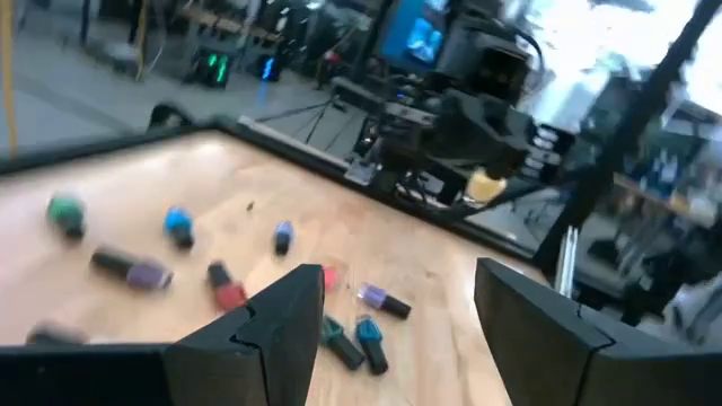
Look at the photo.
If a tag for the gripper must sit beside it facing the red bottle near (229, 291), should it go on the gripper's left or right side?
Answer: left
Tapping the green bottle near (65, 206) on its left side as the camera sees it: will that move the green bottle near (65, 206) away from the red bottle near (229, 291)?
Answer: no
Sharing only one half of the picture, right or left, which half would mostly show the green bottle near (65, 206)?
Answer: left
